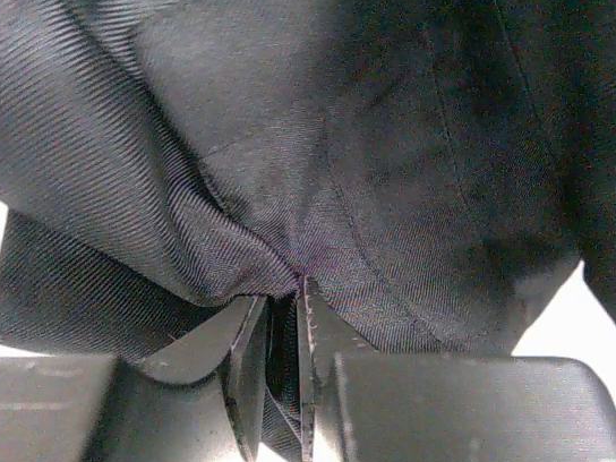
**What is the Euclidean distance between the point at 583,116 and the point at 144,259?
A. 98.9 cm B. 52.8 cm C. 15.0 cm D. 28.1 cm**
C

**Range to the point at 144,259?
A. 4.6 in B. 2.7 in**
A

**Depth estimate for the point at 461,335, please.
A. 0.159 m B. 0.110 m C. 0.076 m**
A

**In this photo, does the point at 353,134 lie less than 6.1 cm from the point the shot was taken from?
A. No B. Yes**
A

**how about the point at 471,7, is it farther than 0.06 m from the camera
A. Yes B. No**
A

